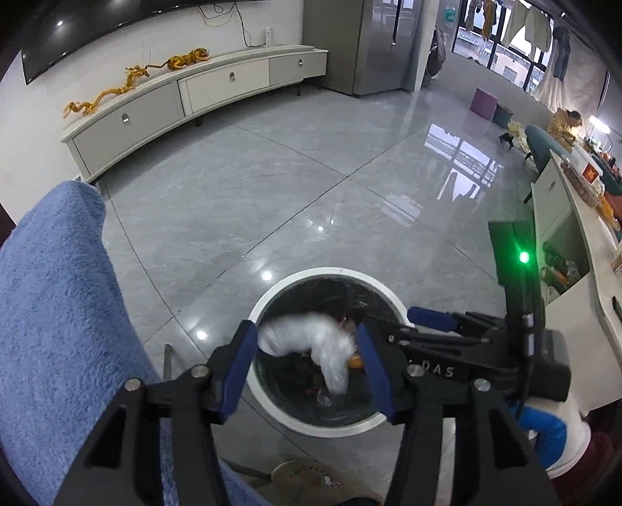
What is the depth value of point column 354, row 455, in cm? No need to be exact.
41
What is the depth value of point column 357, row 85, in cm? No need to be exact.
144
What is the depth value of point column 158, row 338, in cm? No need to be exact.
53
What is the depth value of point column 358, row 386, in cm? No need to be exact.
39
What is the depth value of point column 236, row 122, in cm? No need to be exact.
120
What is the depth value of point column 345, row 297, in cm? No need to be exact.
39
